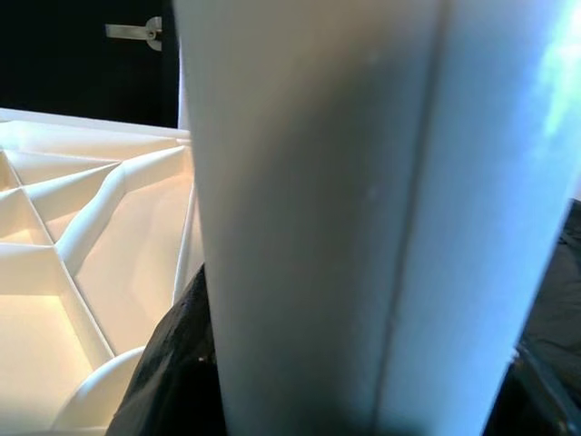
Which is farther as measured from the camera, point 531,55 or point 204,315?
point 204,315

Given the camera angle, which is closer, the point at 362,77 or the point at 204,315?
the point at 362,77

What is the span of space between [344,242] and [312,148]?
1.4cm

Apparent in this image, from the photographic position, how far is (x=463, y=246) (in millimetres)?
51

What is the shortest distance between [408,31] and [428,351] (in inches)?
1.78

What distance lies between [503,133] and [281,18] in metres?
0.03

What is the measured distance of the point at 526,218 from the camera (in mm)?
51

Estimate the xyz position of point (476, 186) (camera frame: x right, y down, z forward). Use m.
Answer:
(0.025, -0.004, 0.048)

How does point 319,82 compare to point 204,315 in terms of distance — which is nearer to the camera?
point 319,82

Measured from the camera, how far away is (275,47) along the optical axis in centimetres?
4.5

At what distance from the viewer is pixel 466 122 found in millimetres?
45

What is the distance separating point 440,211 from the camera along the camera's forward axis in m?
0.05

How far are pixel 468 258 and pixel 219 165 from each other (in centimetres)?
3.8

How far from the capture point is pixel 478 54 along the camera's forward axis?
4.2 cm

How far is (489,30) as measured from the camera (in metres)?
0.04

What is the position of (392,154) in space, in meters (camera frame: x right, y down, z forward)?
(0.013, -0.008, 0.046)

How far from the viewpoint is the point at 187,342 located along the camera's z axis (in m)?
0.06

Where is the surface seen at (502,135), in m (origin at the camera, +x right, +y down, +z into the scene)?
(0.027, -0.010, 0.046)

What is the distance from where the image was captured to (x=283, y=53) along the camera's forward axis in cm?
4.5
